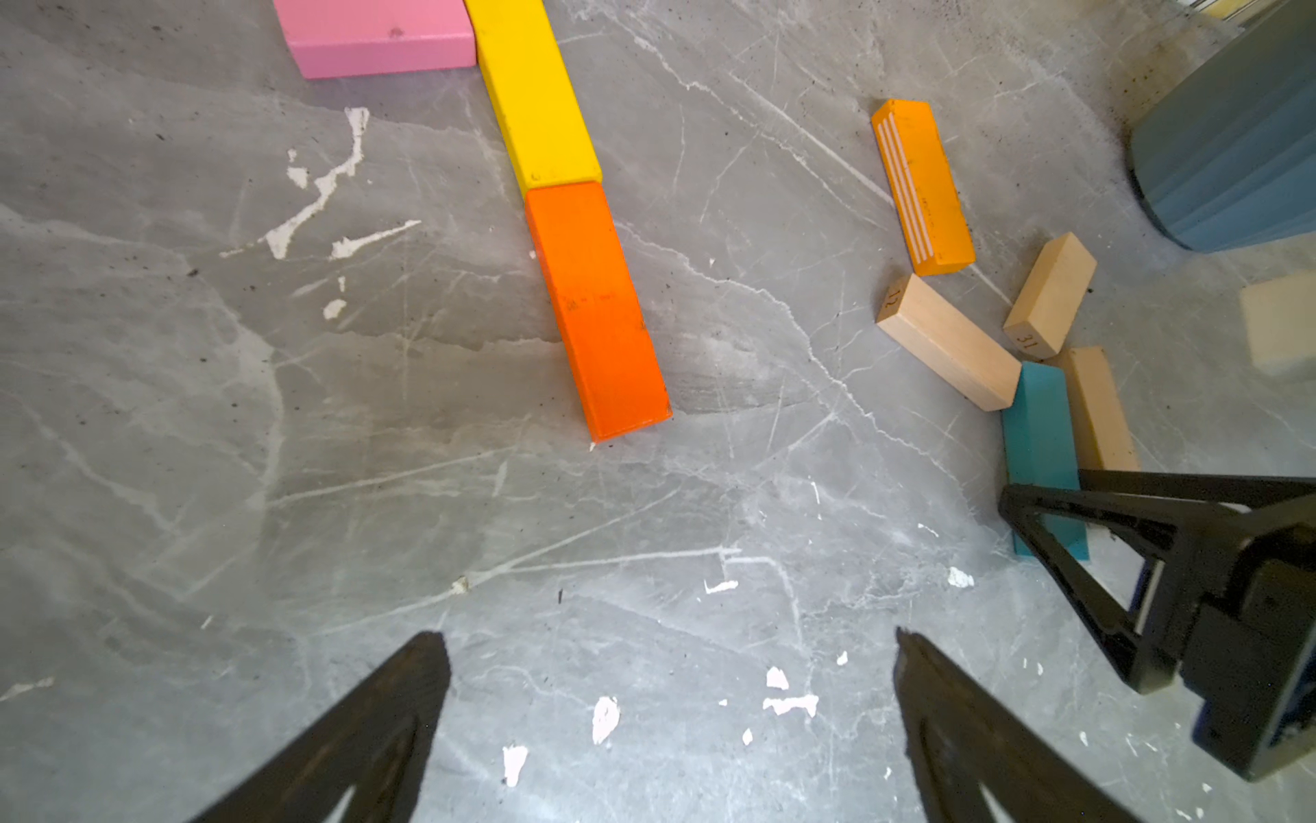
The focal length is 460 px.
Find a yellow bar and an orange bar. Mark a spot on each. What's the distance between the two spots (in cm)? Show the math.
Yellow bar: at (537, 92), depth ≈ 17.5 cm
Orange bar: at (597, 307), depth ≈ 16.6 cm
Offset across the image ≈ 8.2 cm
Depth offset = 17.5 - 16.6 = 0.9 cm
Total distance = sqrt(offset across the image^2 + depth offset^2) = sqrt(8.2^2 + 0.9^2) = 8.2 cm
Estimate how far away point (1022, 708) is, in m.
0.207
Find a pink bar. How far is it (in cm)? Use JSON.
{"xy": [378, 35], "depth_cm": 16.0}
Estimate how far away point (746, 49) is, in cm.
23.4
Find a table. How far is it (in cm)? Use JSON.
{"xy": [213, 428], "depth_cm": 13.6}
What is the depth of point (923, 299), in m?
0.218
